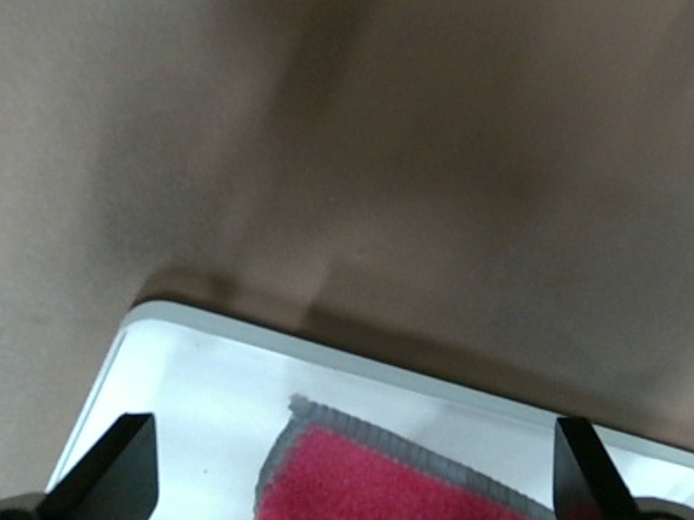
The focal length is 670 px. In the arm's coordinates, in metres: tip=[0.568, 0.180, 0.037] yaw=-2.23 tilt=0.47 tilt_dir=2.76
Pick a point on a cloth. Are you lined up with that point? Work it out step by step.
Cloth: at (396, 517)
Spot straight below the gripper: (344, 302)
Error right in the picture ≈ 0.006 m
Error up in the picture ≈ -0.011 m
Picture right, in the arm's axes = (cos(yaw), sin(yaw)) = (cos(-2.23), sin(-2.23)) = (-0.612, -0.790)
Picture up, in the arm's axes = (-sin(yaw), cos(yaw)) = (0.790, -0.612)
Move = error right · picture right + error up · picture up = 0.006 · (-0.612, -0.790) + (-0.011) · (0.790, -0.612) = (-0.012, 0.002) m
Goal = tip + move = (0.568, 0.180) + (-0.012, 0.002) = (0.556, 0.182) m
Length of the move = √((-0.012)² + 0.002²) = 0.012 m
Lined up (within 0.02 m)? 0.012 < 0.02, so yes
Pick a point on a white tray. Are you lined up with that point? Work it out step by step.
White tray: at (188, 403)
Spot straight below the gripper: (344, 302)
Error right in the picture ≈ -0.052 m
Error up in the picture ≈ -0.030 m
Picture right, in the arm's axes = (cos(yaw), sin(yaw)) = (cos(-2.23), sin(-2.23)) = (-0.612, -0.790)
Picture up, in the arm's axes = (-sin(yaw), cos(yaw)) = (0.790, -0.612)
Move = error right · picture right + error up · picture up = -0.052 · (-0.612, -0.790) + (-0.030) · (0.790, -0.612) = (0.008, 0.059) m
Goal = tip + move = (0.568, 0.180) + (0.008, 0.059) = (0.576, 0.239) m
Length of the move = √(0.008² + 0.059²) = 0.060 m
Lined up (within 0.02 m)? 0.060 ≥ 0.02, so no
